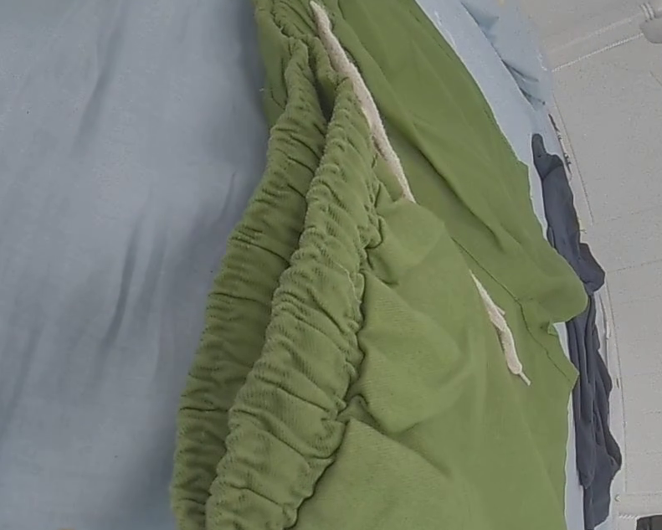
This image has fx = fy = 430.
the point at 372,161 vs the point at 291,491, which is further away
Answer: the point at 372,161
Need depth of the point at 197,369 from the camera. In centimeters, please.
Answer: 9.7 cm
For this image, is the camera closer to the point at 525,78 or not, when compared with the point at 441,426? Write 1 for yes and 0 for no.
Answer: 0
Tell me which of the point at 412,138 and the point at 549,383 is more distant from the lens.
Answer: the point at 549,383
